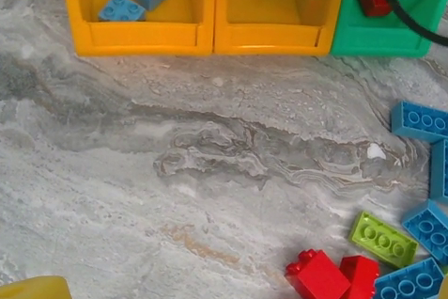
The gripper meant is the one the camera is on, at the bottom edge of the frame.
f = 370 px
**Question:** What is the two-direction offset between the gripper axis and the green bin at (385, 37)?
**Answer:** Translate 13.9cm right and 2.2cm up.

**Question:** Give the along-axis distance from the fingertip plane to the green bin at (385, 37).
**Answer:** 33.3cm from the fingertips.

